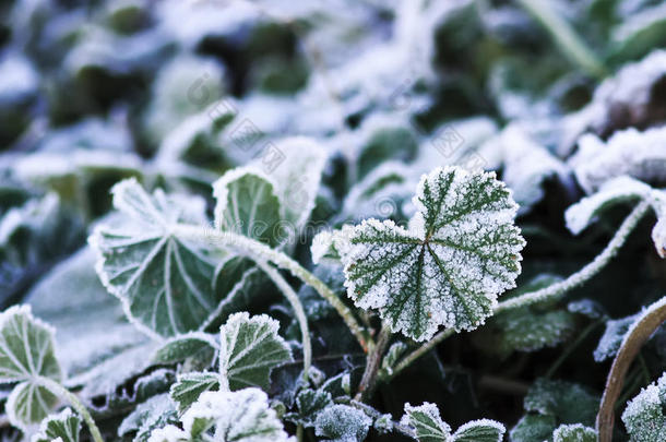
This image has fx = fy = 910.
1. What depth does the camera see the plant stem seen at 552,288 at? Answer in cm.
16.2 cm.
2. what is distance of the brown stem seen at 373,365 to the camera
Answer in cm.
15.7 cm.
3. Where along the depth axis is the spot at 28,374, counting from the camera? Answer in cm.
16.5 cm.
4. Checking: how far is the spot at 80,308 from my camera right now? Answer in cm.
20.7 cm.
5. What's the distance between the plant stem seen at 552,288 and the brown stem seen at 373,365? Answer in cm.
3.5 cm.
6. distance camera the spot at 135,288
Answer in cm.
16.9 cm.
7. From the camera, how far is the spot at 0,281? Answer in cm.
21.5 cm.
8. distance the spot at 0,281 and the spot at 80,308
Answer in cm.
2.3 cm.
